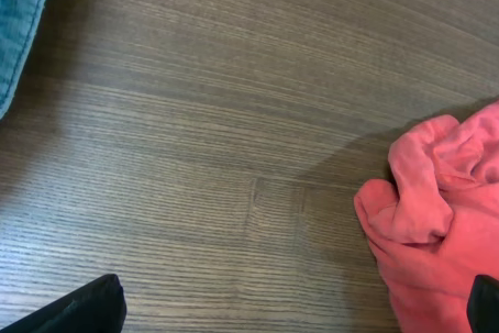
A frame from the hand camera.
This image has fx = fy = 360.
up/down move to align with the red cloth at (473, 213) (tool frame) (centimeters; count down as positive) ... 5.4
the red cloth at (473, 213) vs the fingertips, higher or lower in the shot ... higher
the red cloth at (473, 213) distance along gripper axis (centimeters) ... 11.9
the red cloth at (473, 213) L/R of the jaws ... right
